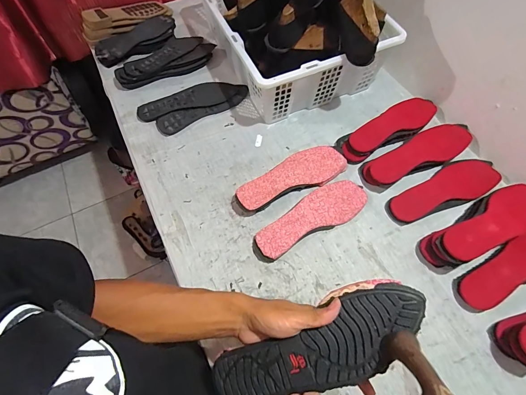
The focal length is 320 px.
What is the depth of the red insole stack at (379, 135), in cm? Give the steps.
Endpoints: (343, 157), (432, 102)
Actual span ≈ 23.8 cm
Span in pixels = √((432 − 343)² + (157 − 102)²) = 105 px
Distance = focal length × actual span / span in pixels = 320 × 23.8 / 105 = 72.5 cm
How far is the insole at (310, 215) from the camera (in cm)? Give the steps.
Endpoints: (255, 246), (363, 189)
Actual span ≈ 24.3 cm
Span in pixels = √((363 − 255)² + (246 − 189)²) = 122 px
Distance = focal length × actual span / span in pixels = 320 × 24.3 / 122 = 63.7 cm
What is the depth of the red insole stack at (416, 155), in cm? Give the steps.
Endpoints: (364, 181), (468, 129)
Actual span ≈ 24.5 cm
Span in pixels = √((468 − 364)² + (181 − 129)²) = 116 px
Distance = focal length × actual span / span in pixels = 320 × 24.5 / 116 = 67.6 cm
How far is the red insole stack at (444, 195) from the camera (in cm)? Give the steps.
Endpoints: (387, 210), (496, 170)
Actual span ≈ 23.8 cm
Span in pixels = √((496 − 387)² + (210 − 170)²) = 116 px
Distance = focal length × actual span / span in pixels = 320 × 23.8 / 116 = 65.7 cm
